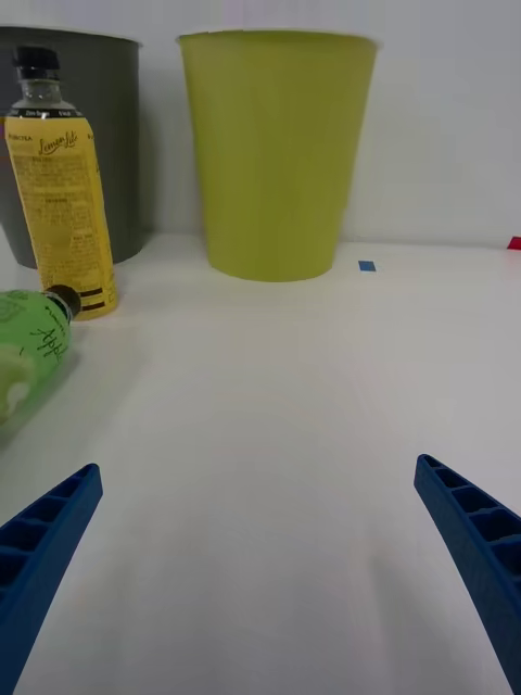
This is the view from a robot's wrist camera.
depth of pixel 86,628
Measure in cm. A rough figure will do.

Approx. 17 centimeters.

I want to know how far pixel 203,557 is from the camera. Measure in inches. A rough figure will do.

Approx. 8 inches.

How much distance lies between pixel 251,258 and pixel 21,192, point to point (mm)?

Approx. 226 millimeters.

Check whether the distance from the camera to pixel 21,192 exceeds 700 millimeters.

No.

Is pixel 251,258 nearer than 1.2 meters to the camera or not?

Yes.

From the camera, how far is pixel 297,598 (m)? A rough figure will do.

Approx. 0.18 meters.

